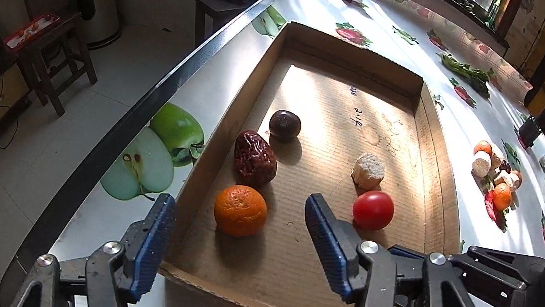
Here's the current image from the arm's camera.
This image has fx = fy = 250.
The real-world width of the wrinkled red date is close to 1.1 inches.
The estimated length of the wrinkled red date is 1.6 inches.
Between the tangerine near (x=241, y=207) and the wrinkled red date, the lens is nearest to the tangerine.
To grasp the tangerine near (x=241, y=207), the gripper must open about 1.3 inches.
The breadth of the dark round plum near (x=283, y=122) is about 1.1 inches.
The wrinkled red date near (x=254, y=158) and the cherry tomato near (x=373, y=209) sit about 3.6 inches from each other.
